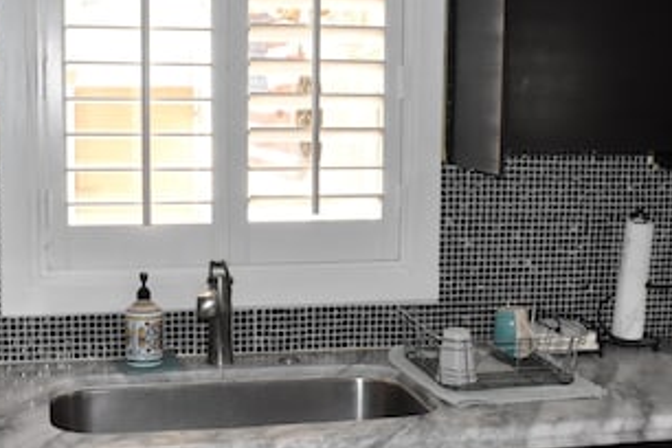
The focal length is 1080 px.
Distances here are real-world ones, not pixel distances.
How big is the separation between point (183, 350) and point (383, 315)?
461 millimetres

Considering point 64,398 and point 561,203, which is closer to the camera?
point 64,398

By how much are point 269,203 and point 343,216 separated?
0.56 feet

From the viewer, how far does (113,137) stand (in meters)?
2.24

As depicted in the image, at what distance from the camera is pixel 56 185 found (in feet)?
7.37

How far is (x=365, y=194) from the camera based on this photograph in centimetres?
239

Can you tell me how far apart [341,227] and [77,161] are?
1.93ft

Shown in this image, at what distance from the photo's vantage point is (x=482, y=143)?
2.25 m

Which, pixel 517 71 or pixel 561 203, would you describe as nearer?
pixel 517 71

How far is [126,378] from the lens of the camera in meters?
2.18

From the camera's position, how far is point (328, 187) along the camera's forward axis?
237 centimetres

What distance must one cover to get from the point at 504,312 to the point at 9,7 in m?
1.21

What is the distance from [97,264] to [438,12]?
0.92 m

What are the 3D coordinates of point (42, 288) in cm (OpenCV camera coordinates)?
(-62, 14, 226)

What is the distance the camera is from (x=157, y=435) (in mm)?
1813

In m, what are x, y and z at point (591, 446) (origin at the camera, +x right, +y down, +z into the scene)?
(0.45, 0.40, 1.92)

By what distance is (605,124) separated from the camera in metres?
2.19

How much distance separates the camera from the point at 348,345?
2457 mm

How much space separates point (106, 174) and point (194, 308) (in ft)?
1.13

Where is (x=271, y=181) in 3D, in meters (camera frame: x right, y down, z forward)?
(-0.14, -0.09, 2.34)
